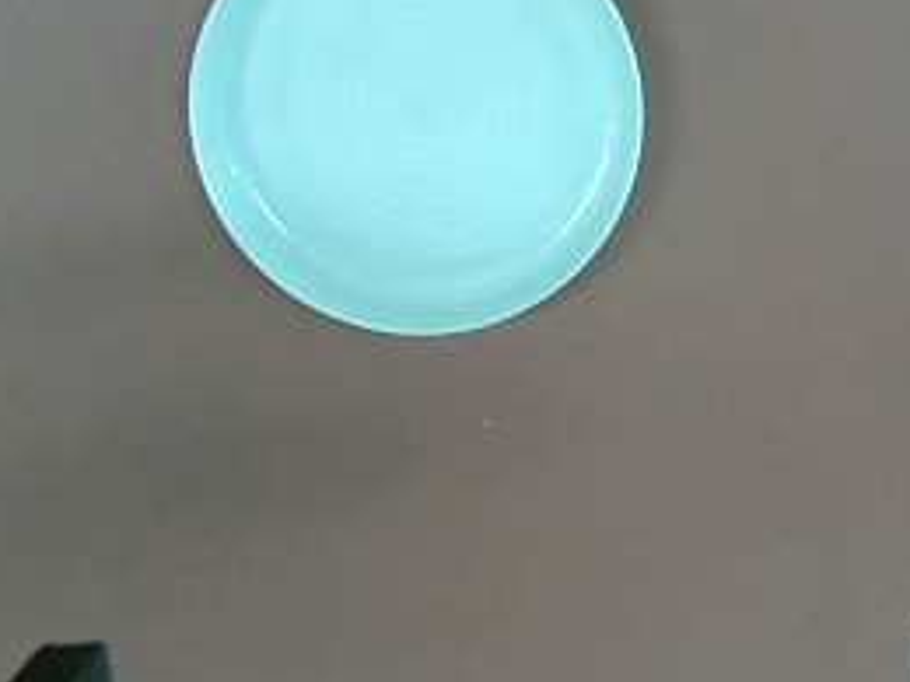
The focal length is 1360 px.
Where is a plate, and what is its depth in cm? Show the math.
Location: (411, 64)
Edges: (190, 110), (642, 110)
Span in the image = 642 - 190 = 452 px
Real span ≈ 18.6 cm
Depth = focal length * real span / span in the image = 1360 * 18.6 / 452 = 56.0 cm
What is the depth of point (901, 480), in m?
0.596
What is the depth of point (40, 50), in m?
0.563
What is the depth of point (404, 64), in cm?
56.1
